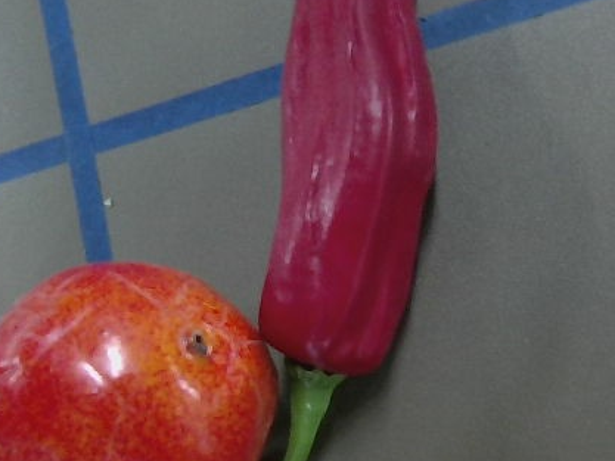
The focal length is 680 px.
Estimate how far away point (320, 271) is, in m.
0.167
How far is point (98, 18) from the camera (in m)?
0.228
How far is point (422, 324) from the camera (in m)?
0.199
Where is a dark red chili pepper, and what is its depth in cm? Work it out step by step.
Location: (359, 102)
Edge pixels: (282, 183), (425, 197)
Size in pixels = √((425 − 282)² + (197 − 183)²) = 144 px
Actual size ≈ 3.7 cm
Distance from the camera = focal length × actual size / size in pixels = 680 × 3.7 / 144 = 17.5 cm
